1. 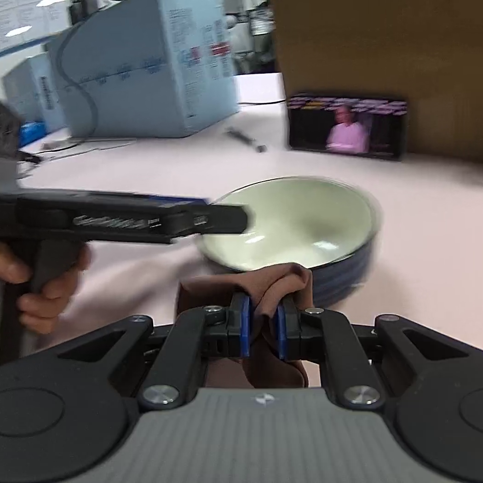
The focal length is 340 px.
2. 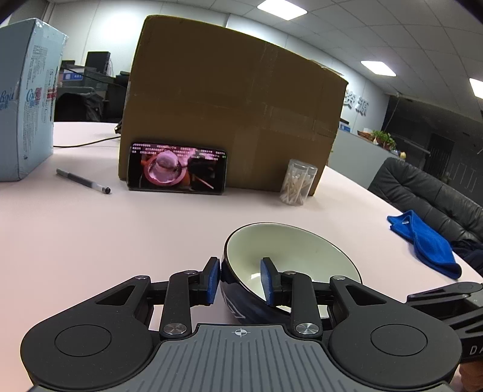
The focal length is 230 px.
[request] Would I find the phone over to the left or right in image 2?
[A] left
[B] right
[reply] A
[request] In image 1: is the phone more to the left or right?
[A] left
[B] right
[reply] B
